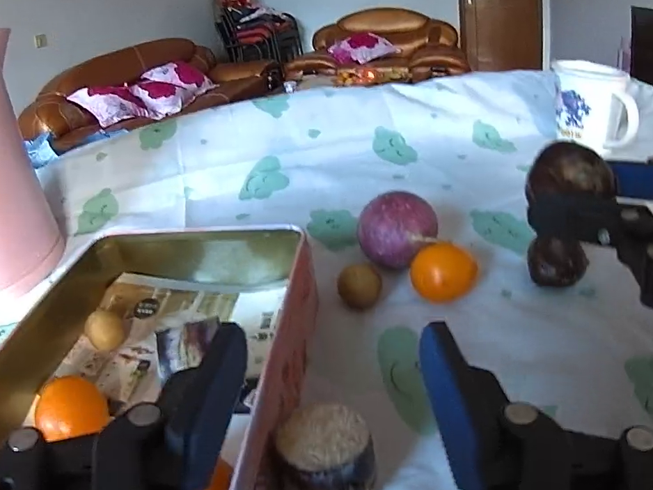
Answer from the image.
From the camera's view, is it untrue that the small dark round fruit near (558, 262) is not to the left of the purple round fruit near (399, 221)?
[A] no [B] yes
[A] no
If the small tan round fruit near (357, 284) is dragged toward the small dark round fruit near (558, 262), which side of the small tan round fruit near (357, 284) trails, left or right?
[A] right [B] left
[B] left
